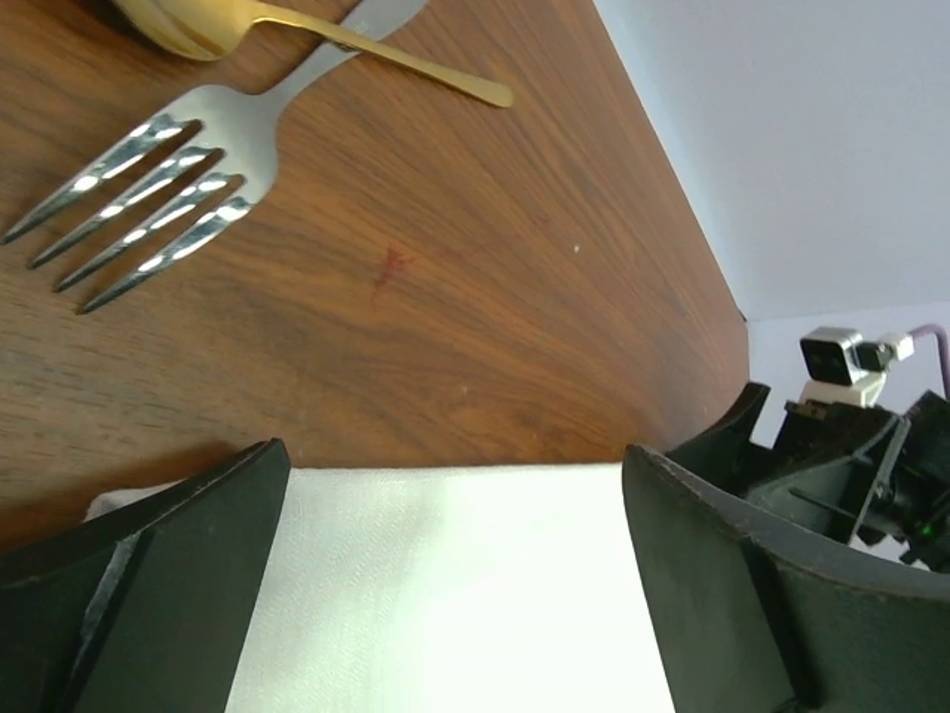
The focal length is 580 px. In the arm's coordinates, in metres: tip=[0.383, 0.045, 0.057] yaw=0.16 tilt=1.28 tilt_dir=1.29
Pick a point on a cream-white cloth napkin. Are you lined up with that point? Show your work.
Cream-white cloth napkin: at (440, 590)
Where the gripper would land, going straight down: (324, 460)
Offset right in the image ~ 0.061 m
Offset up in the image ~ -0.046 m
Image right, in the arm's axes = (cos(yaw), sin(yaw)) = (cos(0.16), sin(0.16)) = (0.987, 0.159)
Image up, in the arm's axes = (-sin(yaw), cos(yaw)) = (-0.159, 0.987)
Move = offset right * image right + offset up * image up = 0.061 * (0.987, 0.159) + (-0.046) * (-0.159, 0.987) = (0.068, -0.036) m
New position = tip + move = (0.383, 0.045) + (0.068, -0.036) = (0.451, 0.009) m
Length of the move = sqrt(0.068**2 + (-0.036)**2) = 0.077 m
Lined up (within 0.02 m)? 0.077 >= 0.02, so no
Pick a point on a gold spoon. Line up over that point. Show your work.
Gold spoon: at (215, 25)
Where the gripper would land, going straight down: (324, 460)
Offset right in the image ~ -0.056 m
Offset up in the image ~ 0.103 m
Image right, in the arm's axes = (cos(yaw), sin(yaw)) = (cos(0.16), sin(0.16)) = (0.987, 0.159)
Image up, in the arm's axes = (-sin(yaw), cos(yaw)) = (-0.159, 0.987)
Move = offset right * image right + offset up * image up = -0.056 * (0.987, 0.159) + 0.103 * (-0.159, 0.987) = (-0.072, 0.093) m
New position = tip + move = (0.383, 0.045) + (-0.072, 0.093) = (0.311, 0.138) m
Length of the move = sqrt((-0.072)**2 + 0.093**2) = 0.118 m
Lined up before the move (within 0.02 m)? 0.118 >= 0.02, so no
